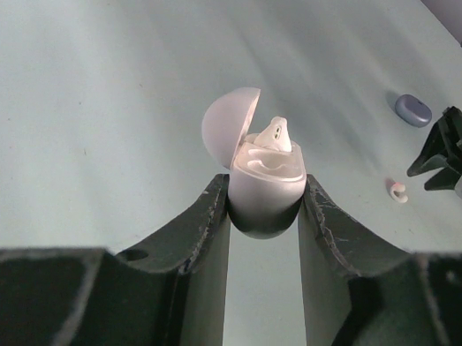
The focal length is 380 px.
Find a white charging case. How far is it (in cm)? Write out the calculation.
Location: (268, 169)
Edges: (232, 92), (278, 217)
Apparent span = √((278 − 232)² + (217 − 92)²) = 133 px
Real span ≈ 4.3 cm
Depth = focal length × real span / apparent span = 380 × 4.3 / 133 = 12.3 cm
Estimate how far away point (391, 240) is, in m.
0.487
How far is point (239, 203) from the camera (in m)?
0.117
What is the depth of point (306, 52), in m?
0.645
